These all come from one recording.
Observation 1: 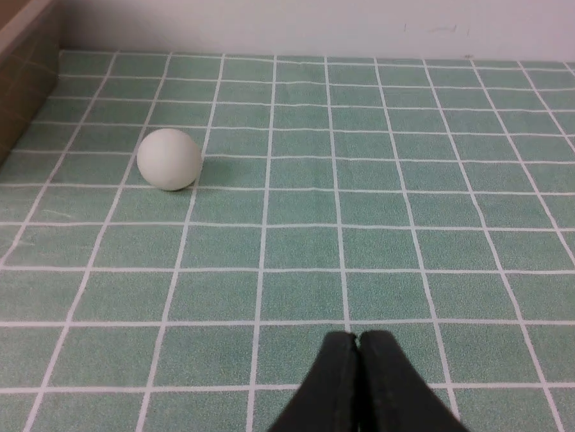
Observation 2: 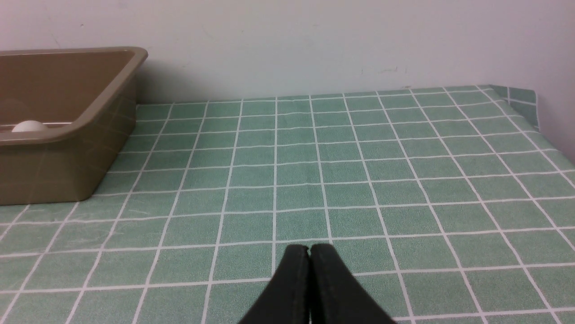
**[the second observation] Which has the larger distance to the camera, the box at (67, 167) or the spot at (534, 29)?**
spot at (534, 29)

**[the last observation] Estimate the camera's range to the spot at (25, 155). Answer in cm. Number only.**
34.6

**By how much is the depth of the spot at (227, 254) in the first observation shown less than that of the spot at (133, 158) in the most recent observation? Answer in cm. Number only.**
11.2

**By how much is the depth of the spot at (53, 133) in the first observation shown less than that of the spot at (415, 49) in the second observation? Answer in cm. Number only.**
10.7

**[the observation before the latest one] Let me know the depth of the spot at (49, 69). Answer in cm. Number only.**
47.8

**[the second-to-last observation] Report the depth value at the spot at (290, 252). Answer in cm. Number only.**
35.1

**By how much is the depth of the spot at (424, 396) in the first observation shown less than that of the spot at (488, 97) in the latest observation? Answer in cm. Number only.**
47.3

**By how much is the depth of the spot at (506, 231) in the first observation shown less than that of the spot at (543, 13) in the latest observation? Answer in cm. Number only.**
17.3

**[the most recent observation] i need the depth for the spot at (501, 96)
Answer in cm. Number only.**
58.5

